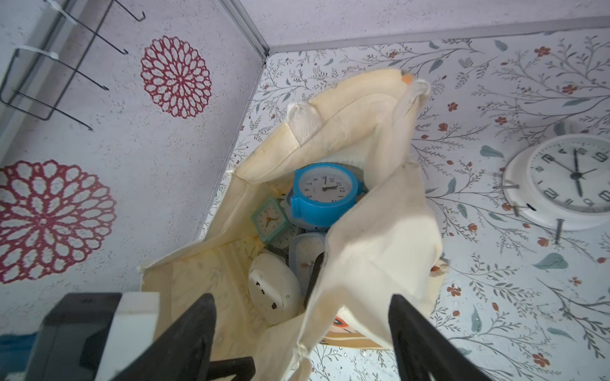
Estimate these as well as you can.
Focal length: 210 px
Question: Identify whether the blue twin-bell alarm clock seen at (327, 187) is left or right of the gripper in the image. Format: JSON
Answer: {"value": "right"}

Question: distance from fingertips to the white round alarm clock seen at (538, 170)? (in cm) Format: JSON
Answer: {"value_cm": 36.9}

Question: How far laterally do the gripper fingers have to travel to be aligned with the canvas bag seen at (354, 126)? (in cm) Format: JSON Count left as positive.
Answer: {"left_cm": -6.0}

Question: fingertips to the canvas bag, forward component along the gripper's pointing direction only? (in cm) Format: JSON
Answer: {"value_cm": 19.7}

Question: Ignoring left-right and up-down, how far ahead of the fingers along the tool axis is the blue twin-bell alarm clock seen at (327, 187)? (in cm) Format: JSON
Answer: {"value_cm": 23.7}

